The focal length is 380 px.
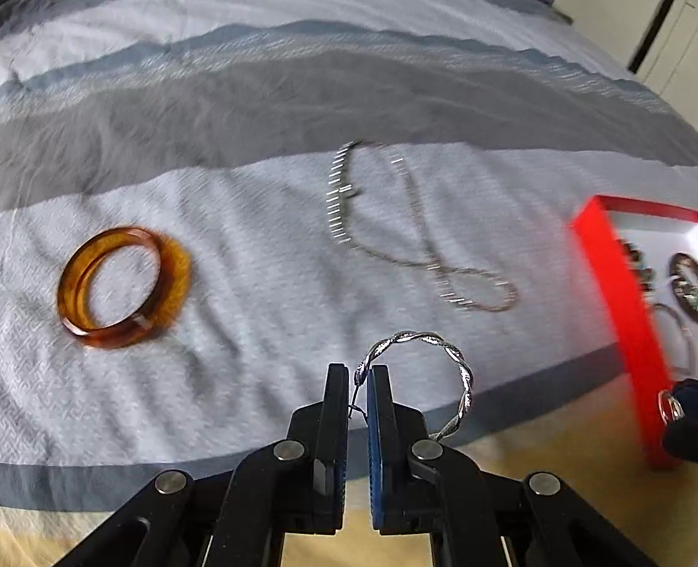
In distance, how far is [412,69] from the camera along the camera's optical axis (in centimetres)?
34.7

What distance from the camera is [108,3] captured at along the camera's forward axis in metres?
0.448

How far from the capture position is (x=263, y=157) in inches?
9.70

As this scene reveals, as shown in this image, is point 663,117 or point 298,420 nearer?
point 298,420

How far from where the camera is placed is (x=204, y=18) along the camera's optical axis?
0.384 meters

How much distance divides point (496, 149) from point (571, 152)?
0.328 feet

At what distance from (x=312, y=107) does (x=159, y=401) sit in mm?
241

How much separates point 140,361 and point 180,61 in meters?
0.319

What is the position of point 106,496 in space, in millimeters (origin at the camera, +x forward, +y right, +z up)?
(129, -113, -99)

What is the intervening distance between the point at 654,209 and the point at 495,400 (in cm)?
25.1

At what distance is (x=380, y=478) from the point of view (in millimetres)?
73

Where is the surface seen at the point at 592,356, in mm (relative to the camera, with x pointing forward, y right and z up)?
(201, 153, -47)

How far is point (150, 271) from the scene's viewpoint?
7.51 inches

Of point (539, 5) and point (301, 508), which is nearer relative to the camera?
point (301, 508)

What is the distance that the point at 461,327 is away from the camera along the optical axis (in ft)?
0.647

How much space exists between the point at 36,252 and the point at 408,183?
10.16 inches

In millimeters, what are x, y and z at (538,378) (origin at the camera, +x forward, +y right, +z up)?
(186, 104, -53)

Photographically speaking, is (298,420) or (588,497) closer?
(298,420)

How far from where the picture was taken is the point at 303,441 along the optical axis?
8.3cm

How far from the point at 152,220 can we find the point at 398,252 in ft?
0.494

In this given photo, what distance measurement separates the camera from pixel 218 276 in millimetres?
193

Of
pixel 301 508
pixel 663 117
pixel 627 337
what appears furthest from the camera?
pixel 663 117

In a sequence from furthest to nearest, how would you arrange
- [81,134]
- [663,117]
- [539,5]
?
[539,5] → [663,117] → [81,134]
